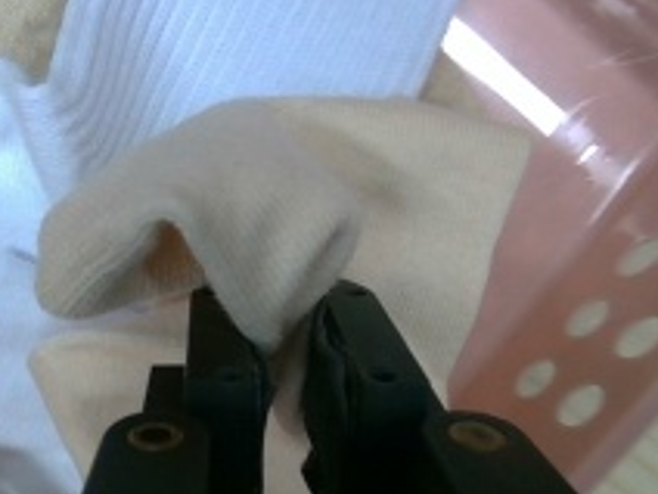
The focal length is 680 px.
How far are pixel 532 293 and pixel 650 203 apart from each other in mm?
29

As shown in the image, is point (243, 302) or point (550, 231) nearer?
point (243, 302)

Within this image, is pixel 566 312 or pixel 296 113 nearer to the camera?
pixel 296 113

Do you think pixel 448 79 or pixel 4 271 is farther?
pixel 448 79

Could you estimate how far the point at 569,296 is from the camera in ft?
0.497

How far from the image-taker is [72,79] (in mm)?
115

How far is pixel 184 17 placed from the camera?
0.128 meters

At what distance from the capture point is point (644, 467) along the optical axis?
6.70 inches

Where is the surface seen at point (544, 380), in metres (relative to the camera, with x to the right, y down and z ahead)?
(0.041, 0.026, 0.138)

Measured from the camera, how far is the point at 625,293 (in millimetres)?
137

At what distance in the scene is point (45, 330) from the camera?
0.389ft

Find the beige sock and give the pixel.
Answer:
(262, 209)

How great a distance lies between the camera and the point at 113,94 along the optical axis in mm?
120

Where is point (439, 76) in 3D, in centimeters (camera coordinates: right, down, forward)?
(2.2, -3.5, 14.7)

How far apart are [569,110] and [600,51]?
14 millimetres

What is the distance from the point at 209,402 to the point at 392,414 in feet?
0.068

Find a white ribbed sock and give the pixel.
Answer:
(262, 10)

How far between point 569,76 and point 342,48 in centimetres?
5.3

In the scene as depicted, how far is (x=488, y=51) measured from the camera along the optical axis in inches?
6.08
